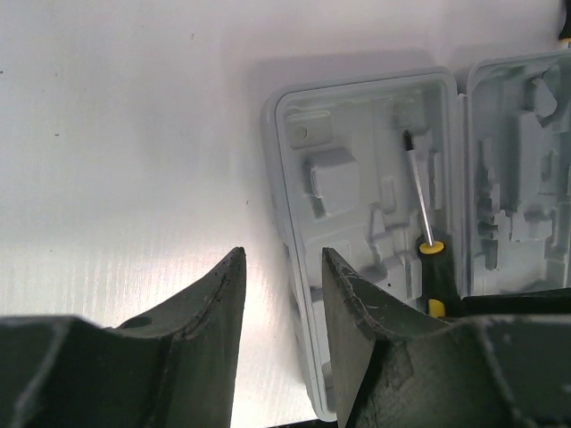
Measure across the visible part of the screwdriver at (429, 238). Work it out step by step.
True span: about 12.1 cm
Edges: (404, 132), (447, 315)
Apparent span = sqrt((447 - 404)^2 + (315 - 132)^2) = 188 px
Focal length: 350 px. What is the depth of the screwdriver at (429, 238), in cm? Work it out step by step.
Depth = focal length * true span / apparent span = 350 * 12.1 / 188 = 22.5 cm
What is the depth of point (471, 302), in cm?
21.8
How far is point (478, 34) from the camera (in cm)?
22.9
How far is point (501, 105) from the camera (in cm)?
24.2
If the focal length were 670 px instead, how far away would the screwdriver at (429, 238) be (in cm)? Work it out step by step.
Depth = focal length * true span / apparent span = 670 * 12.1 / 188 = 43.1 cm
